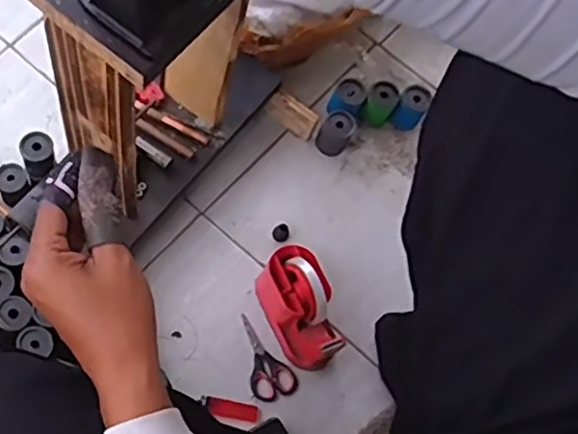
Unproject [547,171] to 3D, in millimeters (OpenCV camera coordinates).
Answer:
(209, -32, 631)

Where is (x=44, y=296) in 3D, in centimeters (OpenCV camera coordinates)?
(-16.0, 5.1, 40.9)

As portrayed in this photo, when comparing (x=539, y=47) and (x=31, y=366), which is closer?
(x=539, y=47)

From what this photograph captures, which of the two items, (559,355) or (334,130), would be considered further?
(334,130)

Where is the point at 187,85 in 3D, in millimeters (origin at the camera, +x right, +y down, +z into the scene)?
(-140, -171, 900)

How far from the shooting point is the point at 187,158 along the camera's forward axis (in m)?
0.897

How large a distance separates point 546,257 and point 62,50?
18.26 inches

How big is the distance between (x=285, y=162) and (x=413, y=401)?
45.2 cm

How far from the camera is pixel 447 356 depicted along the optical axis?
0.649m

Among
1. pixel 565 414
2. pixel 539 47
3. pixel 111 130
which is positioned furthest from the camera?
pixel 111 130

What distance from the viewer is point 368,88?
103.6cm

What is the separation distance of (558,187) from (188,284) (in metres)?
0.467

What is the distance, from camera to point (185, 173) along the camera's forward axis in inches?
35.27

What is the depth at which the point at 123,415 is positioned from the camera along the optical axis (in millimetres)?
403

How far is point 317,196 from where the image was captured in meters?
1.010

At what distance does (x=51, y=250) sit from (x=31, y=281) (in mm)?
25

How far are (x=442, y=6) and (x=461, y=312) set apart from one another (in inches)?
13.40

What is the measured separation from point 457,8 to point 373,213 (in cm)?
64.0

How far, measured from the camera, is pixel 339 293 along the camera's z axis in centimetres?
96.1

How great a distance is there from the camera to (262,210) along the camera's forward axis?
980mm

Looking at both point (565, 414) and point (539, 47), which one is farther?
point (565, 414)

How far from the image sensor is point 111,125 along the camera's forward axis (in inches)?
26.62

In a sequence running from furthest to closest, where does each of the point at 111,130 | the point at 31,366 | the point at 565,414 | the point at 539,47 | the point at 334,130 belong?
the point at 334,130 → the point at 111,130 → the point at 565,414 → the point at 31,366 → the point at 539,47
